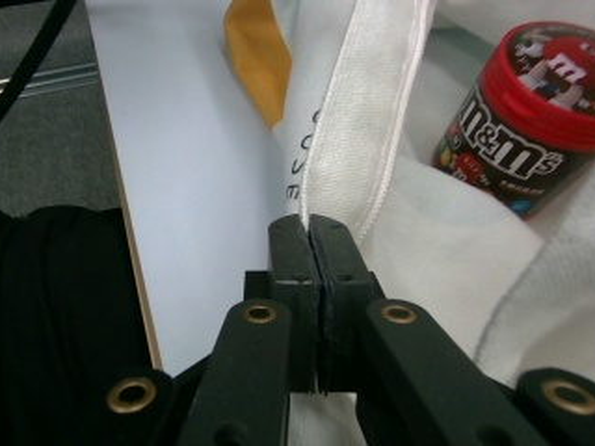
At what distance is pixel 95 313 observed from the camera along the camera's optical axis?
0.845ft

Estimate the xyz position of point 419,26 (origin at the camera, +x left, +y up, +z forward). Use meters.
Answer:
(-0.037, 0.060, 0.126)

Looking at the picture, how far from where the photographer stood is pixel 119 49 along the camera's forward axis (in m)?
0.259

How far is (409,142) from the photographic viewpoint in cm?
23.9

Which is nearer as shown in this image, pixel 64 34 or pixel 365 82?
pixel 365 82

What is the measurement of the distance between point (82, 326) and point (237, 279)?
137 mm

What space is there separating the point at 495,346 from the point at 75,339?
0.239 meters

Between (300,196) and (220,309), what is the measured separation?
0.268ft

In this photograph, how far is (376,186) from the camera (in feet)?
0.417

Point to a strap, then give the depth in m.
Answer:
[359,123], 0.125 m

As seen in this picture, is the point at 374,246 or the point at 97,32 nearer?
the point at 374,246

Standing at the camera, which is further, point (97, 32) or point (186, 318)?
point (97, 32)

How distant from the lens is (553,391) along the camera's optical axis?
0.193 feet

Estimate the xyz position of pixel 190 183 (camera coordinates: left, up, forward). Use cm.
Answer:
(5.7, 2.1, 21.2)

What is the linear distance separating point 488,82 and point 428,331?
0.495 ft

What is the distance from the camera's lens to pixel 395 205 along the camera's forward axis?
0.591 ft

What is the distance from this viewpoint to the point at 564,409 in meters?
0.056

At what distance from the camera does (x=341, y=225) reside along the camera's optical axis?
0.351 feet
